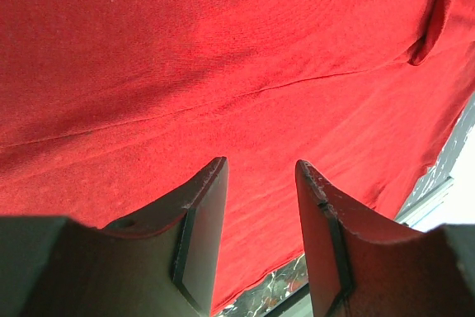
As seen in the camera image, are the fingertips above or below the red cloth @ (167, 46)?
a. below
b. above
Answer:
a
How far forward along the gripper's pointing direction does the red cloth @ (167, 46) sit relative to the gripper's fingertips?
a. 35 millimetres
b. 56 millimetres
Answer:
b
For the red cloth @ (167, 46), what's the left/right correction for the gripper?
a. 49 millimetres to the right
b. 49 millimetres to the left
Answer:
b
